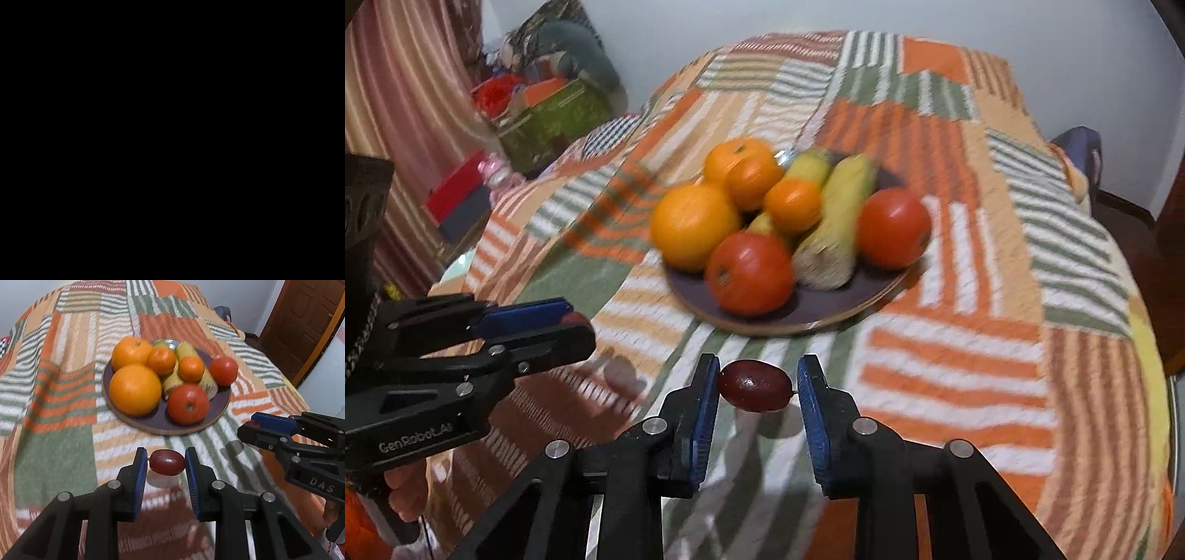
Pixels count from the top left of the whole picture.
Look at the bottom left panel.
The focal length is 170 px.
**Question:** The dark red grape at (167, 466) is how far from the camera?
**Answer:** 11.9 cm

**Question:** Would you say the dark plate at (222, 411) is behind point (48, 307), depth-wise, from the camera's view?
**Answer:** Nope

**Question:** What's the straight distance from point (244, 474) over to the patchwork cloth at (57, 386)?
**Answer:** 29.1 cm

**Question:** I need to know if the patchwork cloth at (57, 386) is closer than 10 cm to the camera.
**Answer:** Nope

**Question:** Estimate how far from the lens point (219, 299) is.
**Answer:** 129.9 cm

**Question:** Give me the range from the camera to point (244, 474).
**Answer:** 18.2 cm

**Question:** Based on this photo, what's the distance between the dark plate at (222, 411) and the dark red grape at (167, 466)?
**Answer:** 13.2 cm

